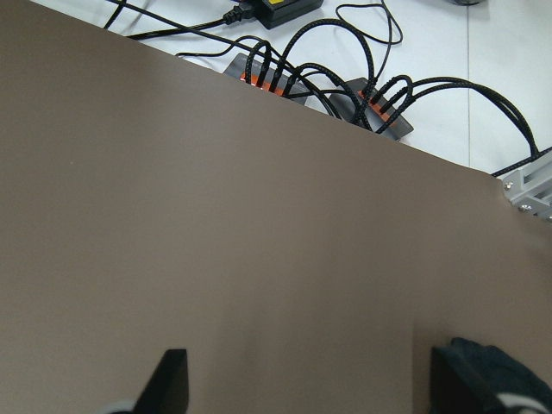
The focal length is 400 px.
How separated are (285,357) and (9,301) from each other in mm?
173

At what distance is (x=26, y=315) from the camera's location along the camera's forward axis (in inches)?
9.29

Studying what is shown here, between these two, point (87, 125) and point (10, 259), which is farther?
point (87, 125)

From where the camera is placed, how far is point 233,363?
0.843 feet

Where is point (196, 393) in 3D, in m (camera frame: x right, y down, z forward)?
(-0.048, 0.112, 0.242)

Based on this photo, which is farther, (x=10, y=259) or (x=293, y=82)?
(x=293, y=82)

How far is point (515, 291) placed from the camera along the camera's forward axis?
13.97 inches

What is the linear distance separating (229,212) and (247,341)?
0.095 meters

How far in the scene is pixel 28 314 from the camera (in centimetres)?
23.6

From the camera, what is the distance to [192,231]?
0.951ft

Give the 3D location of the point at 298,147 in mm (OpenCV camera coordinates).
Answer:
(20, -53, 351)

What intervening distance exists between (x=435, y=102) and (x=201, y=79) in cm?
33.8

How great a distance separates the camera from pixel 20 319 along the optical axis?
9.21 inches

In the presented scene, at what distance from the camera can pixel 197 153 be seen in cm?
31.8

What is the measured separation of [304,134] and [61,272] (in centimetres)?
21.9

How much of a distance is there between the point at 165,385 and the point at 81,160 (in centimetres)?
22.4

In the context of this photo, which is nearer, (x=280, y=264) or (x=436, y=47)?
(x=280, y=264)

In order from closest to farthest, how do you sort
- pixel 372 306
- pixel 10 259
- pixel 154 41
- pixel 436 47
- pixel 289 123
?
1. pixel 10 259
2. pixel 372 306
3. pixel 289 123
4. pixel 154 41
5. pixel 436 47

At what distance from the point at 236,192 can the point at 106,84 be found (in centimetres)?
13.4

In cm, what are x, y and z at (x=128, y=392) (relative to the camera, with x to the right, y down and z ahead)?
(-8.6, 10.7, 23.2)

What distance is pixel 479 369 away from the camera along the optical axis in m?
0.305

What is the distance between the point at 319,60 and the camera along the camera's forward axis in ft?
1.558

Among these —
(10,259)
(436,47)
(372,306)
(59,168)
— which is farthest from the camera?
(436,47)
